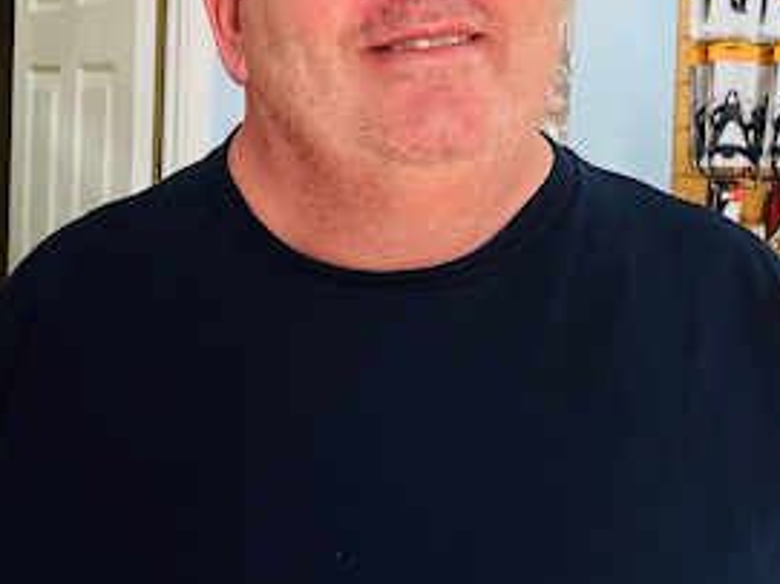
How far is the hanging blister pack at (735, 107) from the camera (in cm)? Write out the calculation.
Edge pixels: (737, 42), (732, 172)
Actual size ≈ 30.5 cm
Size in pixels = √((737 − 732)² + (172 − 42)²) = 130 px
Focal length ≈ 1610 px
Depth = focal length × actual size ÷ size in pixels = 1610 × 30.5 ÷ 130 = 377.7 cm
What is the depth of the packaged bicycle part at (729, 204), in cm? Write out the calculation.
Edge pixels: (736, 179), (736, 223)
Actual size ≈ 10.4 cm
Size in pixels = 223 − 179 = 44 px
Depth = focal length × actual size ÷ size in pixels = 1610 × 10.4 ÷ 44 = 380.5 cm
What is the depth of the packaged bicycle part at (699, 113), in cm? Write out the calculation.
Edge pixels: (698, 42), (700, 167)
Actual size ≈ 29.4 cm
Size in pixels = √((700 − 698)² + (167 − 42)²) = 125 px
Depth = focal length × actual size ÷ size in pixels = 1610 × 29.4 ÷ 125 = 378.7 cm
